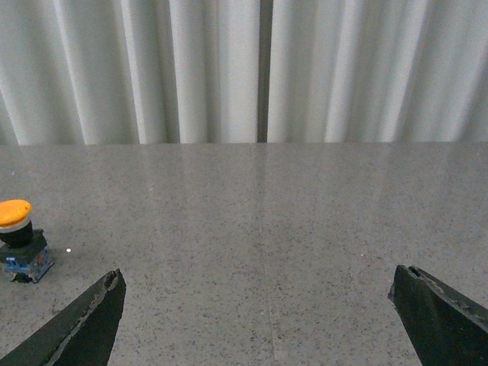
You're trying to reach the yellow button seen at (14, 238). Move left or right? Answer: Left, as far as I can tell.
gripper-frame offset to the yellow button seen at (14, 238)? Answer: You'd move 0.199 m left, 0.110 m down and 0.171 m forward.
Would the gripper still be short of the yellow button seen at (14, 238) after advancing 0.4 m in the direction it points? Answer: Nope.
